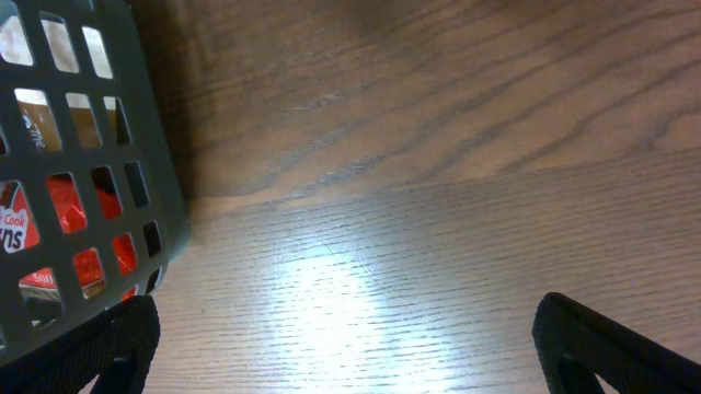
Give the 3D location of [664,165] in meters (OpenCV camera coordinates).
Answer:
(0.172, -0.016, 0.190)

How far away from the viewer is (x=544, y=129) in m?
0.198

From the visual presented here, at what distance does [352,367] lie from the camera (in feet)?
0.843

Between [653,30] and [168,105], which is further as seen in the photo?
[168,105]

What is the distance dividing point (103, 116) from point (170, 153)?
6.9 cm

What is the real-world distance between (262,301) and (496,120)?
0.198m

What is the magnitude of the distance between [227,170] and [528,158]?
0.190 metres

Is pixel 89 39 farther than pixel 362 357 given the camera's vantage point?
No

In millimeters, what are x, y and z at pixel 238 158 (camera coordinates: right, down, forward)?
(-73, -25, 238)

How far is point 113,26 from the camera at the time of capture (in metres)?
0.202

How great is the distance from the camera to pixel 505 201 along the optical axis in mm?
211

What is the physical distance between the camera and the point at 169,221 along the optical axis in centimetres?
22.7

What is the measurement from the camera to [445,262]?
8.90 inches

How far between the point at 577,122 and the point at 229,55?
0.686 feet

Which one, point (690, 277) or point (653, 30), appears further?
point (690, 277)

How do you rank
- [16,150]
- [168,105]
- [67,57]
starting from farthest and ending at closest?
1. [168,105]
2. [67,57]
3. [16,150]

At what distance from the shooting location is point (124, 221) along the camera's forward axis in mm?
185

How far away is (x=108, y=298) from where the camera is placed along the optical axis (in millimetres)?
168

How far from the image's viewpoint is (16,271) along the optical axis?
0.128 meters

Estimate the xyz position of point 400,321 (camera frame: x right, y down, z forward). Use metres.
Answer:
(0.036, 0.086, 0.242)

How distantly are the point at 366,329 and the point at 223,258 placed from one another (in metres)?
0.114

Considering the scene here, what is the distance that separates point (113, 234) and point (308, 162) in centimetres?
11.4

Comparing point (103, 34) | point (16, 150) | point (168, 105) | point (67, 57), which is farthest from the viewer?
point (168, 105)
